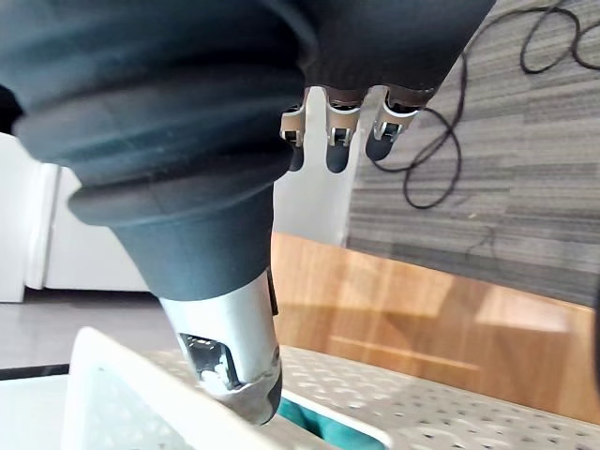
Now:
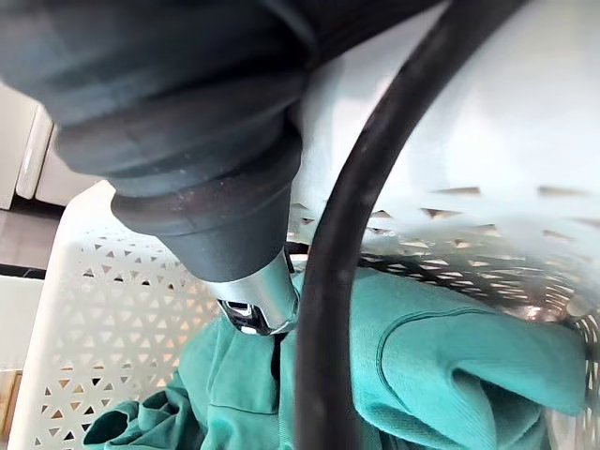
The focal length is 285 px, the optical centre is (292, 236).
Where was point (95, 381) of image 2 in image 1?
out of view
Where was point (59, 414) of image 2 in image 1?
out of view
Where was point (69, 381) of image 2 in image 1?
out of view
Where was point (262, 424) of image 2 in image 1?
out of view
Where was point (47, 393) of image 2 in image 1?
out of view
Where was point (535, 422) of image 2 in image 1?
out of view
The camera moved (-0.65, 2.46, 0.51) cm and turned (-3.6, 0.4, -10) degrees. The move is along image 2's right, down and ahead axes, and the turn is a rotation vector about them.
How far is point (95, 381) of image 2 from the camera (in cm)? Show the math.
In image 1: out of view, so can't triangulate
Depth ≈ 16.6 cm
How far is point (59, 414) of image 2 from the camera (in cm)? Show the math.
In image 1: out of view, so can't triangulate
Depth ≈ 15.7 cm
